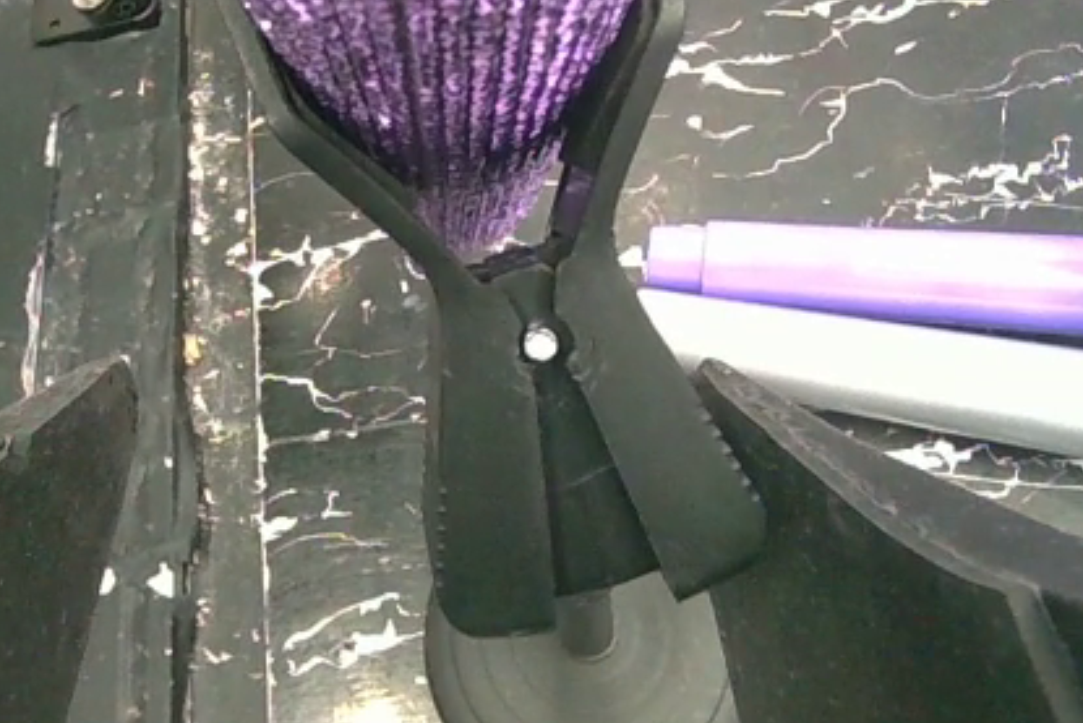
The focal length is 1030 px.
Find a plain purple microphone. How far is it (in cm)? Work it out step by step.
Pixel: (1047, 285)
Edge pixels: (945, 321), (947, 230)
Size in the image = √((947 − 945)² + (321 − 230)²) = 91 px
Actual size ≈ 3.2 cm
Depth = focal length × actual size ÷ size in the image = 1030 × 3.2 ÷ 91 = 36.2 cm
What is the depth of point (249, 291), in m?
0.441
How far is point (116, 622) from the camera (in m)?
0.379
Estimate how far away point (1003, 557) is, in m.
0.078
